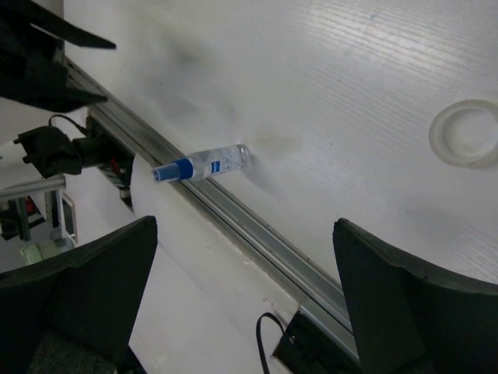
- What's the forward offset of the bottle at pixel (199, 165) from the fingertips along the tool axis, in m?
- About 0.153 m, forward only.
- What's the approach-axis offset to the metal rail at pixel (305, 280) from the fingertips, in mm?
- It's 75 mm.
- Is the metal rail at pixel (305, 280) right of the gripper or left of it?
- Confirmed: right.
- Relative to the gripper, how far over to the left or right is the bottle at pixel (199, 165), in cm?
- 5.8 cm left, more or less.
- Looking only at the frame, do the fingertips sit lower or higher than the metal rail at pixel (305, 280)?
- In the frame, the fingertips appear higher than the metal rail at pixel (305, 280).
